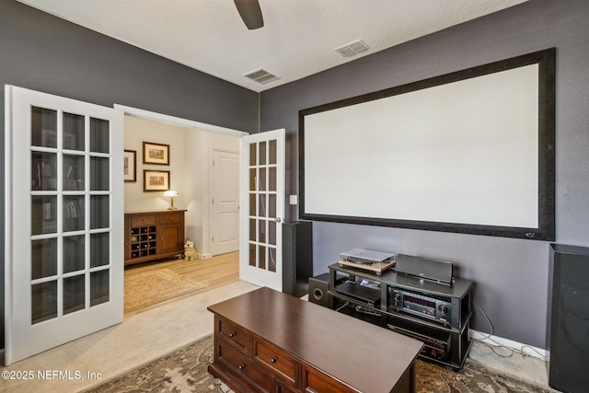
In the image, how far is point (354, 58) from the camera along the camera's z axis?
10.0 ft

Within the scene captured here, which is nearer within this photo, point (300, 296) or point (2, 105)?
point (2, 105)

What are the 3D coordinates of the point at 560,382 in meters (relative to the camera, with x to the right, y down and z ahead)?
(1.68, 1.18, 1.71)

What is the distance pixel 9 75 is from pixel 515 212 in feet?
13.6

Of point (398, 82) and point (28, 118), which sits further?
point (398, 82)

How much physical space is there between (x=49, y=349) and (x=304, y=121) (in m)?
3.37

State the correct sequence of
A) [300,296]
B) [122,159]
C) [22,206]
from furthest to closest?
[300,296] > [122,159] > [22,206]

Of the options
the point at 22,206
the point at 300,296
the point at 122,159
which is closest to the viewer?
the point at 22,206

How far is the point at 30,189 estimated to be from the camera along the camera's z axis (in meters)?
2.10

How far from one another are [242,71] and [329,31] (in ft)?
4.16

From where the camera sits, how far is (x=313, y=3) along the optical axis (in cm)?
216

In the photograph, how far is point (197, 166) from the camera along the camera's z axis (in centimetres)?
536

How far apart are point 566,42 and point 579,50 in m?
0.10

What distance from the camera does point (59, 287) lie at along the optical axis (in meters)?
2.27

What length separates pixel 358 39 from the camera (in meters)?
2.66

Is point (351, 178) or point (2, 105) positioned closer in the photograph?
point (2, 105)

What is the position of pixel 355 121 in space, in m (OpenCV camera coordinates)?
(0.70, -0.86, 3.07)

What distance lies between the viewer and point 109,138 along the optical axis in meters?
2.54

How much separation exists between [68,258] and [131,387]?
1.29m

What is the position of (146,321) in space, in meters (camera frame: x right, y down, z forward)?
(-1.47, 1.24, 2.67)

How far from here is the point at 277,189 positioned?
3.55m

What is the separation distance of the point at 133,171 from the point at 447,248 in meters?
5.13

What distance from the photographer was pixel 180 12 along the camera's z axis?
7.43 feet
